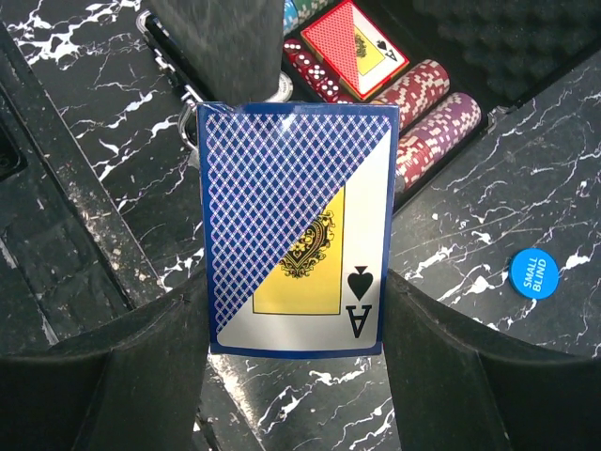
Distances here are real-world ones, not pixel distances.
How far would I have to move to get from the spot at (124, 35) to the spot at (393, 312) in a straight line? 39.6 cm.
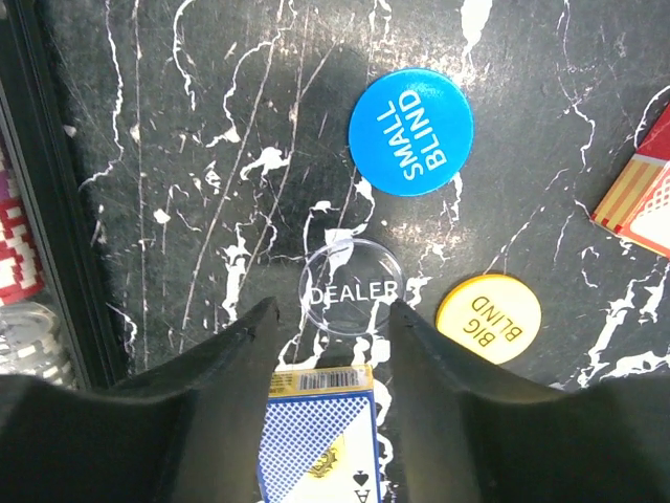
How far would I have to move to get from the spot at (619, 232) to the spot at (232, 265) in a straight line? 16.6 cm.
